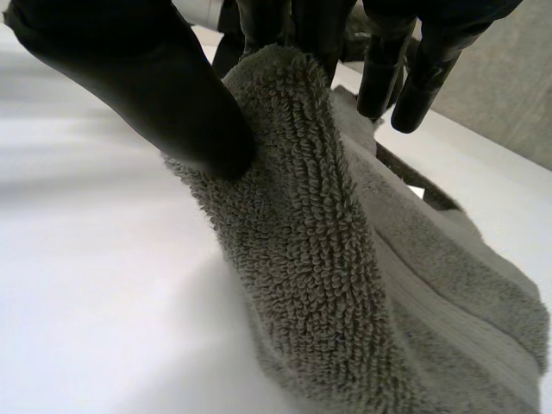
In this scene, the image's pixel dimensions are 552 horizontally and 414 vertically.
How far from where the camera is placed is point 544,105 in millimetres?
605

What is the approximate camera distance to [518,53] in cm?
62.6

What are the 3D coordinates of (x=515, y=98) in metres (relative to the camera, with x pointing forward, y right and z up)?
(0.640, 0.461, 0.201)

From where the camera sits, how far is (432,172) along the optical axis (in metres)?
0.504

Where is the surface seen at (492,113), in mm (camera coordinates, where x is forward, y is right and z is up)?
(676, 440, 183)

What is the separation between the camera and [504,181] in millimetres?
531

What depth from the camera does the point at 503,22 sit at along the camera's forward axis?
25.16 inches

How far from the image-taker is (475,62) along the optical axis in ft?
2.260

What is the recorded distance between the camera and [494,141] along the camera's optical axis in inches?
26.75

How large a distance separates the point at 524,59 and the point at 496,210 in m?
0.363

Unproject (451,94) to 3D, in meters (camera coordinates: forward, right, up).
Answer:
(0.740, 0.392, 0.241)

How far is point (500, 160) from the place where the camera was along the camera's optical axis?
0.602 metres

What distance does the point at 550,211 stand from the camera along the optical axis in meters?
0.481

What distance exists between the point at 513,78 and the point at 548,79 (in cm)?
5.5

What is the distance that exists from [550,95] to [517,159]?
119 mm
